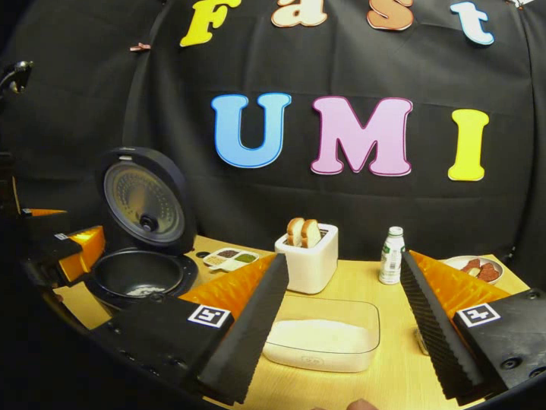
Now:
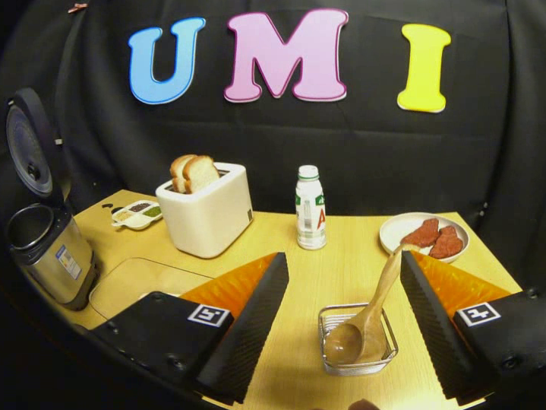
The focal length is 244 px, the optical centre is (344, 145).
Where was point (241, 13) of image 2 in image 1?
[324, 95]
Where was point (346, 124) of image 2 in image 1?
[409, 193]
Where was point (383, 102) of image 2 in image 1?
[437, 175]
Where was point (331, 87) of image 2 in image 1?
[399, 166]
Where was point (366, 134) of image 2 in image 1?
[425, 199]
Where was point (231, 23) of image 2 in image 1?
[316, 104]
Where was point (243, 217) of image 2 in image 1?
[334, 264]
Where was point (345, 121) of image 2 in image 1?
[409, 190]
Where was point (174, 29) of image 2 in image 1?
[260, 101]
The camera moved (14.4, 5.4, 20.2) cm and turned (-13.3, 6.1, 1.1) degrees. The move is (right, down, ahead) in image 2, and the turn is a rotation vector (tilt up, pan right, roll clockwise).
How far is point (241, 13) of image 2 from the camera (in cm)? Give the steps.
In image 1: (324, 95)
Lens distortion: too large to triangulate
Depth ≈ 60.8 cm
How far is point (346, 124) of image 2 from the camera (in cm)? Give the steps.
In image 1: (409, 193)
Lens distortion: too large to triangulate
Depth ≈ 69.8 cm
